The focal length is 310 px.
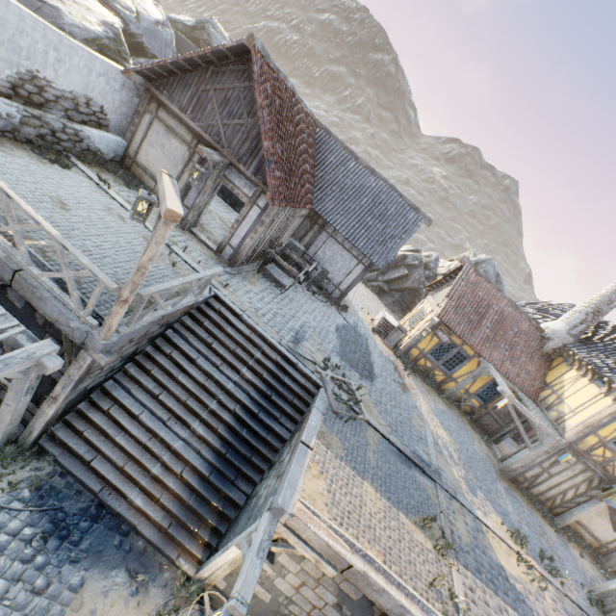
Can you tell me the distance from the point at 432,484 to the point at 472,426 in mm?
7894

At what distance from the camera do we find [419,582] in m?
6.48

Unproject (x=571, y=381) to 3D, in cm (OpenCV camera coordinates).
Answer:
(1239, 347, 1450)

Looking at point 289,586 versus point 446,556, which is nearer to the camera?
point 289,586

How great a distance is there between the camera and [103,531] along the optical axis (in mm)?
6402

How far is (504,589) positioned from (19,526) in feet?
37.0

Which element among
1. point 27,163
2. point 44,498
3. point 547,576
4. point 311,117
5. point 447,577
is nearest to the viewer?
point 44,498

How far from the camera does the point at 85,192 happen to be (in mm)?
8883

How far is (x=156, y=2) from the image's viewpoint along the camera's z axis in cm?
1922

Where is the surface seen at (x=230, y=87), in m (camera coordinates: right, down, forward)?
(-2.34, -6.68, 9.31)

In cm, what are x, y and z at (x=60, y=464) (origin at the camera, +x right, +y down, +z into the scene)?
(-538, 339, 668)

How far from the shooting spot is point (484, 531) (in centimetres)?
948

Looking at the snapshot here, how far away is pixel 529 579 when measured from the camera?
913 cm

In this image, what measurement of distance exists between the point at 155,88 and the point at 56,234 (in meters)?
7.35

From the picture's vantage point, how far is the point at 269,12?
258 ft

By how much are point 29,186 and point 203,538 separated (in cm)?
938

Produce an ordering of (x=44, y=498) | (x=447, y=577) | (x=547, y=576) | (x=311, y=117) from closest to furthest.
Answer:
(x=44, y=498), (x=447, y=577), (x=547, y=576), (x=311, y=117)

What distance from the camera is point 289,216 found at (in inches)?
487

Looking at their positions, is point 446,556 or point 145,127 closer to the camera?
point 446,556

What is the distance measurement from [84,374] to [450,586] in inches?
362

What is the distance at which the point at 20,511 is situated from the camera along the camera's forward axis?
5855 millimetres

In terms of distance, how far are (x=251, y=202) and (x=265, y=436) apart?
7.37 metres

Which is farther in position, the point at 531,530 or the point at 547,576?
the point at 531,530
